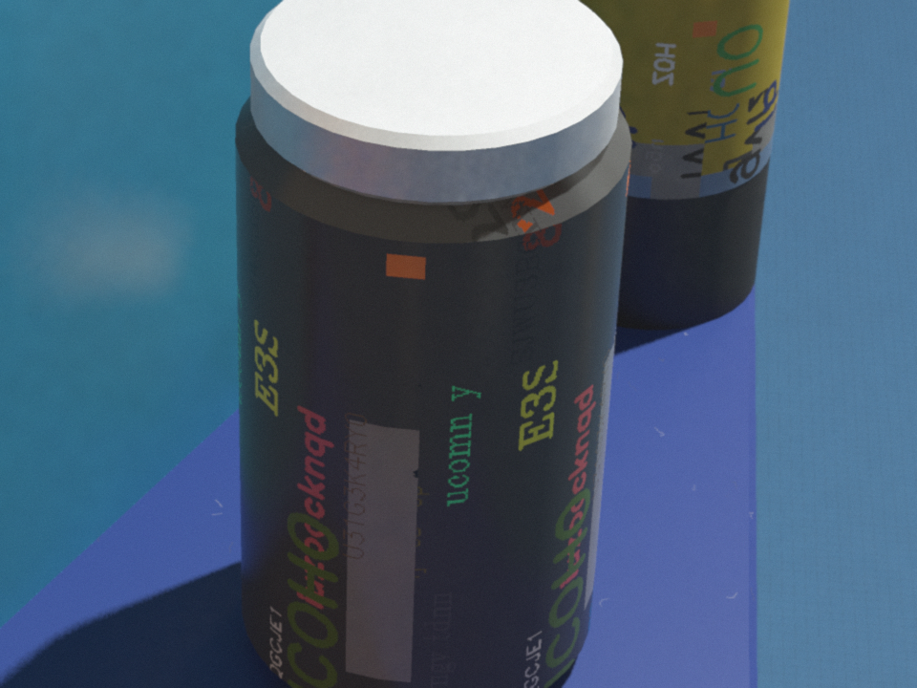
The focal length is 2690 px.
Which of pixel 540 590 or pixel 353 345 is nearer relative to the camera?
pixel 353 345

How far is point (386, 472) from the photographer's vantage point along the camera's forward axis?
526 millimetres

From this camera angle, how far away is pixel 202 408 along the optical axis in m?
0.643

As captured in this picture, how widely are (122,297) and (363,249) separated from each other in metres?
0.112

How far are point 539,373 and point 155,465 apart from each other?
144 millimetres

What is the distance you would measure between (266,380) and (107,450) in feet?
0.292

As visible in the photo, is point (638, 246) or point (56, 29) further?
point (638, 246)

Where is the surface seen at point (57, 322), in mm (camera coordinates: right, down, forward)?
(-85, -5, 573)

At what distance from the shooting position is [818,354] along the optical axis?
6.691ft

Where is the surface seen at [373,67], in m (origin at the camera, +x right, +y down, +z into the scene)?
(-0.016, -0.052, 0.505)

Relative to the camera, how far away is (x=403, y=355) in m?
0.509

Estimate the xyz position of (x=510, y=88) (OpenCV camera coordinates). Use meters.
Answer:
(0.010, -0.047, 0.501)

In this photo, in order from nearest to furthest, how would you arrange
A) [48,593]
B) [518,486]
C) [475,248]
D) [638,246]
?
[475,248] → [518,486] → [48,593] → [638,246]

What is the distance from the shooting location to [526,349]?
0.514 meters

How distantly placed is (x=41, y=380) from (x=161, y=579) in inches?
2.37

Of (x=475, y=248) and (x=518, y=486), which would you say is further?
(x=518, y=486)

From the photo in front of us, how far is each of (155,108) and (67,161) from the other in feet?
0.103

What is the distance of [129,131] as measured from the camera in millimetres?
574

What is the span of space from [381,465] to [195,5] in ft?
0.392

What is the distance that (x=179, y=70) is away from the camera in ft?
1.915

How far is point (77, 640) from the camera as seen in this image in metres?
0.590

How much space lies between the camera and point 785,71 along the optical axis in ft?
7.834

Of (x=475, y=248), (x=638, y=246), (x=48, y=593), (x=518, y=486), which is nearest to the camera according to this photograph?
(x=475, y=248)
